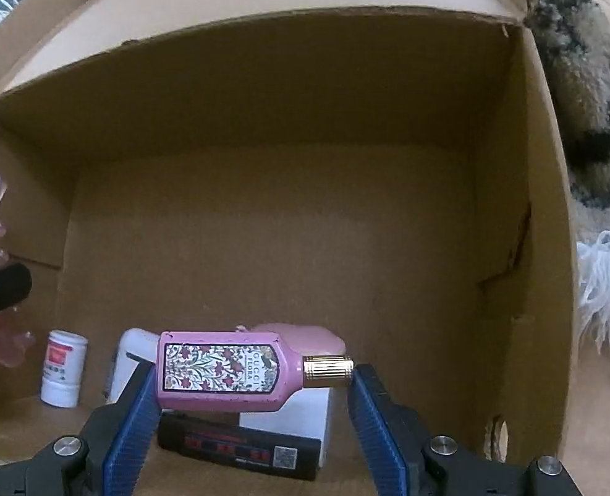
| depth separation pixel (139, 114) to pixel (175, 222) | 0.040 m. |
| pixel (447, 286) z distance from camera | 0.186 m. |
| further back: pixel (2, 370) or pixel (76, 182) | Pixel (76, 182). |
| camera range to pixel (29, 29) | 0.181 m. |
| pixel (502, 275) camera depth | 0.148 m. |
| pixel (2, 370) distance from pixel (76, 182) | 0.146 m. |
